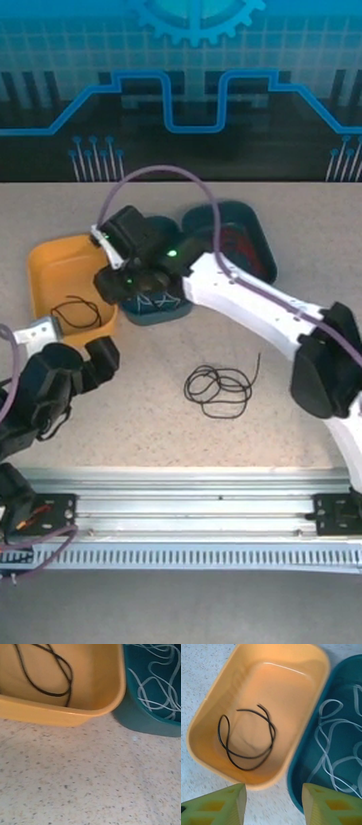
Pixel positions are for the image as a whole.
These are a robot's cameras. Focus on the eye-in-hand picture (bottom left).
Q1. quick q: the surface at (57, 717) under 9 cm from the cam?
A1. no

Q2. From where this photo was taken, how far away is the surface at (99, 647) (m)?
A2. 0.299 m

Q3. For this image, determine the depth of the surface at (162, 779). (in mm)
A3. 303 mm

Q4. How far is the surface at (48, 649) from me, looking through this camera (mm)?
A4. 291 mm

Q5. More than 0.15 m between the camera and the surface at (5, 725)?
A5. yes

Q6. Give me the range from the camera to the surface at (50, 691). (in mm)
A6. 275 mm

